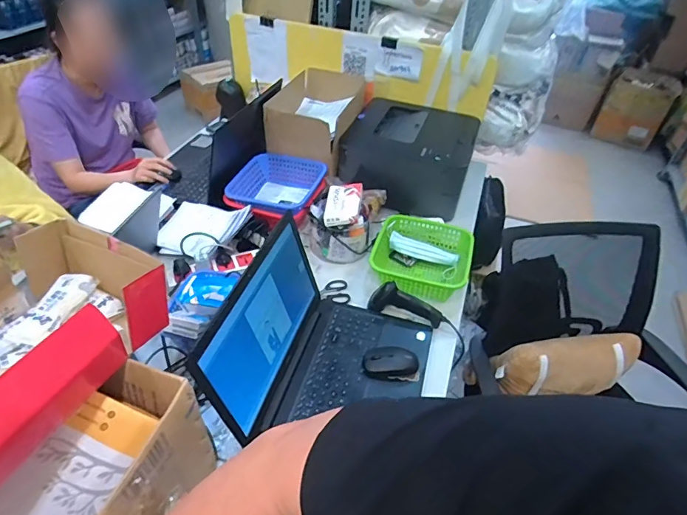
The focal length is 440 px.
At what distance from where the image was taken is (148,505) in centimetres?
50.5

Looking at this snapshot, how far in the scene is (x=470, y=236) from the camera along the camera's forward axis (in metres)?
1.069

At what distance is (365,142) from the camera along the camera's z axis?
1205 mm

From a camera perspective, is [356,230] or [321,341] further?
[356,230]

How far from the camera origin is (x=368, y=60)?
1.379m

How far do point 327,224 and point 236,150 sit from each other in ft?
1.168

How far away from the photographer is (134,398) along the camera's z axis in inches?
23.49

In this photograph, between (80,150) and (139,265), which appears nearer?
(139,265)

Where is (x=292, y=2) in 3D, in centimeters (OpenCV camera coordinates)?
(-16.2, -81.6, 139.9)

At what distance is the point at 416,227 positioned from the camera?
44.48 inches

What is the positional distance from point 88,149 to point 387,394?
1248 millimetres

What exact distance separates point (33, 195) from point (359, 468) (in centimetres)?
116.8

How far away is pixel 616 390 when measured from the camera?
1.257m

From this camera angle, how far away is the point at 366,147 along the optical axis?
1.200 metres

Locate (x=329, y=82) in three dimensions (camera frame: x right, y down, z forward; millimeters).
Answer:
(-45, -547, 1364)

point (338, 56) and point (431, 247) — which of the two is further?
point (338, 56)

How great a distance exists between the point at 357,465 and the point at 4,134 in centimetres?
173.0

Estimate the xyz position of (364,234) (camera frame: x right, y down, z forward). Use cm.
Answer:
(5.2, -5.7, 107.8)

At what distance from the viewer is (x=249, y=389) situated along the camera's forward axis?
0.725 metres

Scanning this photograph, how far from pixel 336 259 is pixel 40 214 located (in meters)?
0.737

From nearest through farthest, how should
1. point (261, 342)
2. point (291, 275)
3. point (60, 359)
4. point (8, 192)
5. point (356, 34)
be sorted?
point (60, 359) → point (261, 342) → point (291, 275) → point (8, 192) → point (356, 34)

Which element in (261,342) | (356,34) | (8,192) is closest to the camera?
(261,342)

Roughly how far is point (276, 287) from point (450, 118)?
0.830 m
